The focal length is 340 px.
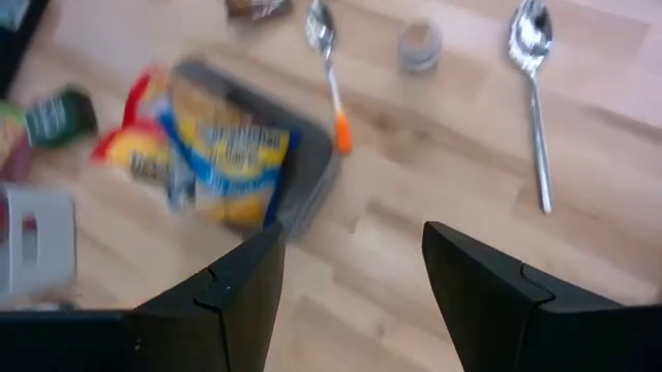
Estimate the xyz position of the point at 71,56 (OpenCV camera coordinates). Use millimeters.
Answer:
(-376, -186, 486)

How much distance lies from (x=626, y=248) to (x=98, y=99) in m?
0.642

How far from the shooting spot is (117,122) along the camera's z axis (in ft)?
1.495

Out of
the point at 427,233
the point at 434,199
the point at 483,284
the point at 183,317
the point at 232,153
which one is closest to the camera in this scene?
the point at 183,317

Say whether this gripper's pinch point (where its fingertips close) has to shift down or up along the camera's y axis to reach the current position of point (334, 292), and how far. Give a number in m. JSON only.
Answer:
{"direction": "down", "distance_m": 0.101}

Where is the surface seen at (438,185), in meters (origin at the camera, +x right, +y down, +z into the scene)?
(0.113, 0.002, 0.349)

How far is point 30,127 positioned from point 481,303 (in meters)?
0.586

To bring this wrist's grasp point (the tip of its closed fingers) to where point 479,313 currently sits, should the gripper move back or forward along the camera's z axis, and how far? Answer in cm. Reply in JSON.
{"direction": "back", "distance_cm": 3.4}

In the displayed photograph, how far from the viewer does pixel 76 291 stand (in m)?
0.452

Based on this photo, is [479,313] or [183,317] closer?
[183,317]

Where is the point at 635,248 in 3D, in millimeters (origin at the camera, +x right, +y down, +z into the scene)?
(279, 59, 302)

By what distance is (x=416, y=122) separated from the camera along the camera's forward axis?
14.13 inches

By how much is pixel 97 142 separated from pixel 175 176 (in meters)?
0.212

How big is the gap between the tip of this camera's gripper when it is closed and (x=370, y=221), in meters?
0.257

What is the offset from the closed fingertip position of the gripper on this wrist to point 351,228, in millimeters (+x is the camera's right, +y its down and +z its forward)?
(14, 31, 259)

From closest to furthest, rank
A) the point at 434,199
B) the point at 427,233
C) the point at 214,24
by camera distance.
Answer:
the point at 427,233, the point at 434,199, the point at 214,24

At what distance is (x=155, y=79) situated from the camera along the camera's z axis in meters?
0.310

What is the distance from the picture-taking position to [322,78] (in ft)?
1.275

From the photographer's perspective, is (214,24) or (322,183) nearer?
(322,183)

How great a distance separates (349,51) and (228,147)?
18.3cm

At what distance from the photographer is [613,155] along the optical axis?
311 mm

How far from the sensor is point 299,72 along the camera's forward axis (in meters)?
0.396

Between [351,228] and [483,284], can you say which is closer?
[483,284]

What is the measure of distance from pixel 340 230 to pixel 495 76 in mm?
228

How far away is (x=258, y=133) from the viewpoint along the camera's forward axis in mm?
332

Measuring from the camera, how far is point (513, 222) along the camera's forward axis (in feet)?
1.078

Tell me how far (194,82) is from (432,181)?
0.265 metres
